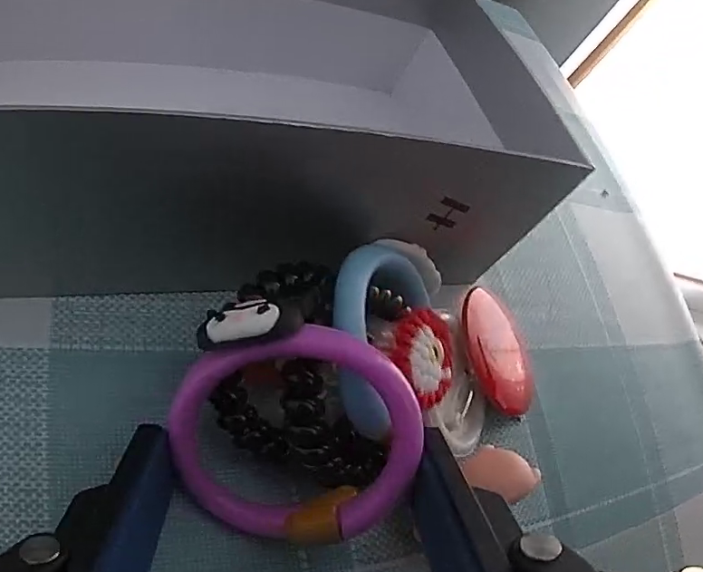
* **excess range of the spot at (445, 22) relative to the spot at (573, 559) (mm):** 123
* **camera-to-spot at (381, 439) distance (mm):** 107
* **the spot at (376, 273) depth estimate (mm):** 127
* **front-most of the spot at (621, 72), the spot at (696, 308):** spot at (621, 72)
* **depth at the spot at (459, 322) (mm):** 158
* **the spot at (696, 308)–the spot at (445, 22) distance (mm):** 1176
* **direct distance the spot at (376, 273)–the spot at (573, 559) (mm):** 76
